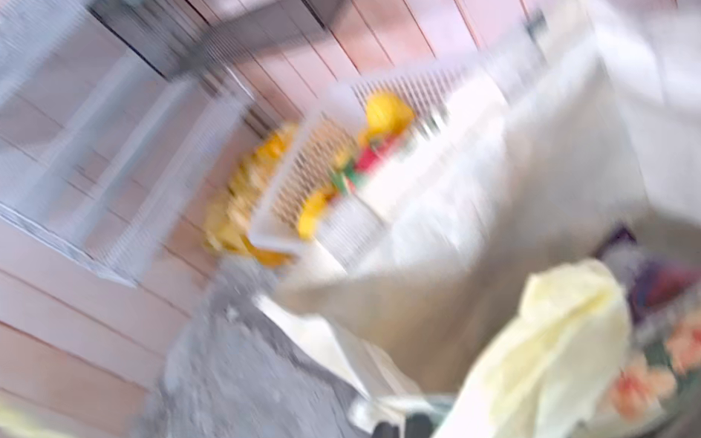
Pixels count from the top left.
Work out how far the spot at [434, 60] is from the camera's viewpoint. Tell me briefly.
From the lens, the spot at [434, 60] is about 59.6 cm away.
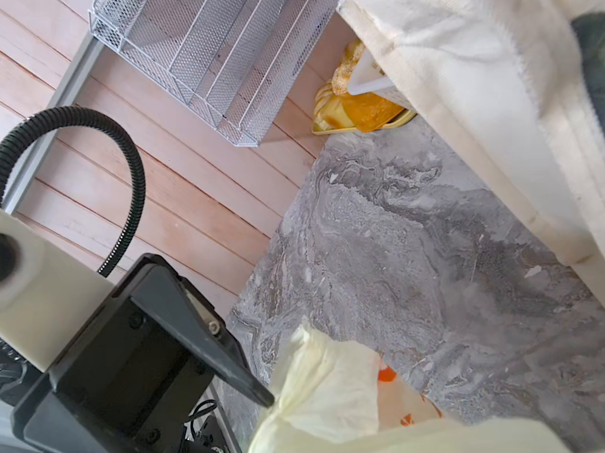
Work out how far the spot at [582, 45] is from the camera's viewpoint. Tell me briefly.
From the lens, the spot at [582, 45] is about 12.7 cm away.
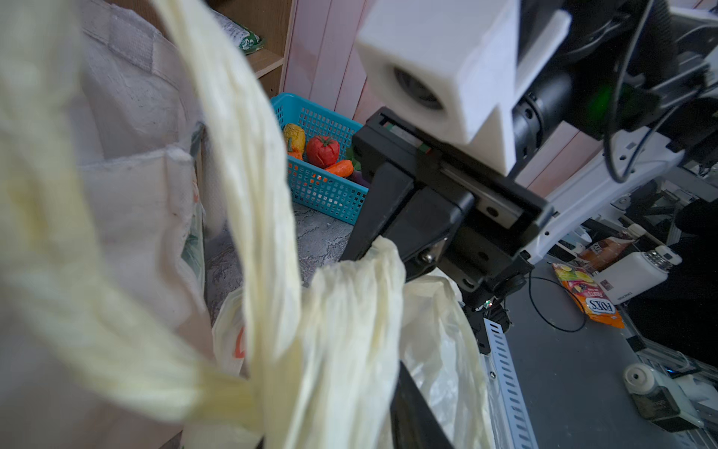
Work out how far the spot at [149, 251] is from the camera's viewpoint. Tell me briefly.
From the lens, the spot at [149, 251] is about 13.1 cm away.
